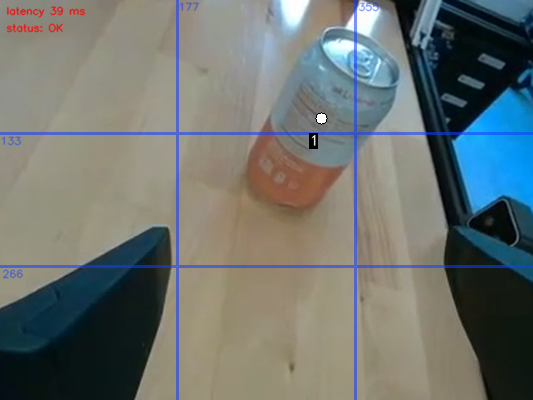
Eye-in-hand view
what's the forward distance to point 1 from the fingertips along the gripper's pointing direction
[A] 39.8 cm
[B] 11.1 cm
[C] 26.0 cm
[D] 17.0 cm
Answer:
D
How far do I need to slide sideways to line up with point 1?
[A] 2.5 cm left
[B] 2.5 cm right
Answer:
B
